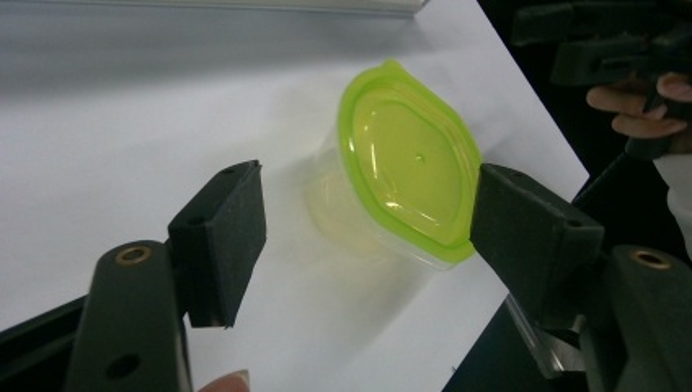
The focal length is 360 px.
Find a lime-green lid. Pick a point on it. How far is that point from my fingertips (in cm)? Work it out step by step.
Where the fingertips would meet: at (361, 180), depth ≈ 10.8 cm
Lime-green lid: at (407, 144), depth ≈ 18.4 cm
Ahead = object depth - fingertip depth = 18.4 - 10.8 = 7.6 cm
Right of the fingertips ≈ 2.7 cm
Down from the fingertips ≈ -2.2 cm
Total distance = √(ahead² + right² + down²) = √(7.6² + 2.7² + (-2.2)²) = 8.4 cm
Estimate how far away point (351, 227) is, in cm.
21.8
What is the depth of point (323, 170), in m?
0.223
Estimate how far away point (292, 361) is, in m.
0.166
